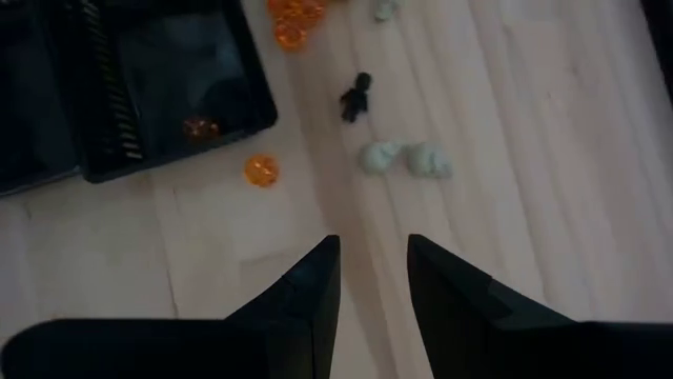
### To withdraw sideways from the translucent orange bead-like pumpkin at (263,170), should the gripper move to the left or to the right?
Right.

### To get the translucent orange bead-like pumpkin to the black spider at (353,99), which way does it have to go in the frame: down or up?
Up.

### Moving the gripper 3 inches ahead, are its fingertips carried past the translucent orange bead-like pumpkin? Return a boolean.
False

